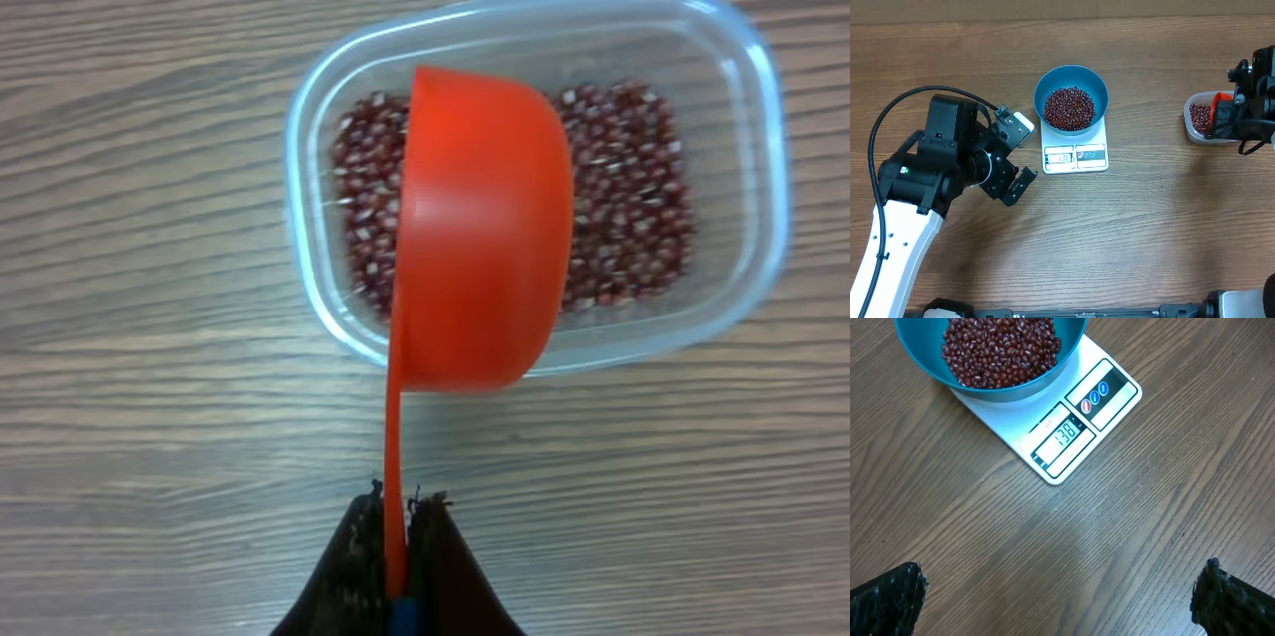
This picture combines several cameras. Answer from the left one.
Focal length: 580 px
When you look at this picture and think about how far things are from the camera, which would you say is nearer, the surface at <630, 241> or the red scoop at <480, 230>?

red scoop at <480, 230>

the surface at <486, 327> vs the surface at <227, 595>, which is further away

surface at <227, 595>

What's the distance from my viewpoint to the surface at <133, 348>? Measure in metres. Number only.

0.262

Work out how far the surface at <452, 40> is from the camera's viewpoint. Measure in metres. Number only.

0.185

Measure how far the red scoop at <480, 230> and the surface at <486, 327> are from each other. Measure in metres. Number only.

0.017

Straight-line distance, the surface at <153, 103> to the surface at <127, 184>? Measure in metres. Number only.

0.039

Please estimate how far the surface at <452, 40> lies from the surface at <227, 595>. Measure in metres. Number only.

0.258

